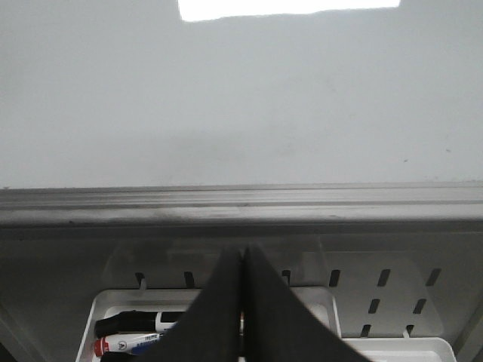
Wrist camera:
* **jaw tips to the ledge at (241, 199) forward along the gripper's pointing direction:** 7.6 centimeters
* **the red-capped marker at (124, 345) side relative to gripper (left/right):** Left
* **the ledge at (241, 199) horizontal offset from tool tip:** Left: 0.1 centimeters
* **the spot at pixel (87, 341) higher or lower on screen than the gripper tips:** Lower
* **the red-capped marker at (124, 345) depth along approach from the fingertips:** 12.6 centimeters
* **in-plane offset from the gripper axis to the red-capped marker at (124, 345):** Left: 9.2 centimeters; down: 15.5 centimeters
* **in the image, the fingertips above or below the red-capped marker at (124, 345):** Above
